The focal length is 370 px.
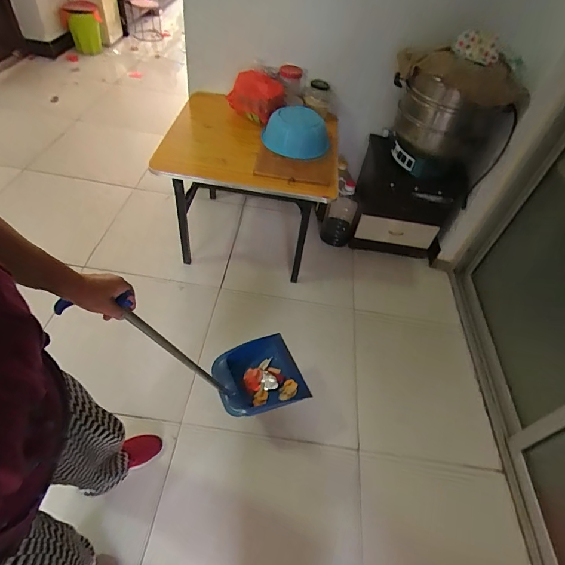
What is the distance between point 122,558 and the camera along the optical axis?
1023 mm

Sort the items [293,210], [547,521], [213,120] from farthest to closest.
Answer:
[293,210], [213,120], [547,521]

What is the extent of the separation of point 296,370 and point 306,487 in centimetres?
37.3

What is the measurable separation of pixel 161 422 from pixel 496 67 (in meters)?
1.842

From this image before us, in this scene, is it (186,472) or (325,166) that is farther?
(325,166)

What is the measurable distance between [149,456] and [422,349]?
3.929ft

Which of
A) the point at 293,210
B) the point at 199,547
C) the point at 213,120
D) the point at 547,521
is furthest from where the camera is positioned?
the point at 293,210

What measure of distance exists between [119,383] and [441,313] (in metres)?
1.411

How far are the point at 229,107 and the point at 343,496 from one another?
5.161 ft

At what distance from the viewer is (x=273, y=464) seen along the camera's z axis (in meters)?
1.222

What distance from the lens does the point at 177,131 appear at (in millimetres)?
1584

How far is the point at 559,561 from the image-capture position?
111.1cm

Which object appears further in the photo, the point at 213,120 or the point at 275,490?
the point at 213,120

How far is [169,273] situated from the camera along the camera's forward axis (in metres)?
1.706

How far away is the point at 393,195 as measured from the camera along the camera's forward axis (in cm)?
178.2

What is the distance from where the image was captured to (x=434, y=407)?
5.224 ft

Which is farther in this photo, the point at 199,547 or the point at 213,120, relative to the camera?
the point at 213,120

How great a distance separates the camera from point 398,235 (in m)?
1.911

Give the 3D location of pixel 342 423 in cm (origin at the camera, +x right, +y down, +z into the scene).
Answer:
(21.6, 50.7, 133.7)

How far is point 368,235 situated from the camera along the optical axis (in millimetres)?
1921

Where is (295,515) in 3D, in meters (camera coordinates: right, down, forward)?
(0.039, 0.711, 1.134)

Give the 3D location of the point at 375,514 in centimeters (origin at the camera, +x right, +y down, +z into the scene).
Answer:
(28.9, 72.2, 115.5)

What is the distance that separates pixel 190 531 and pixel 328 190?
1156 millimetres
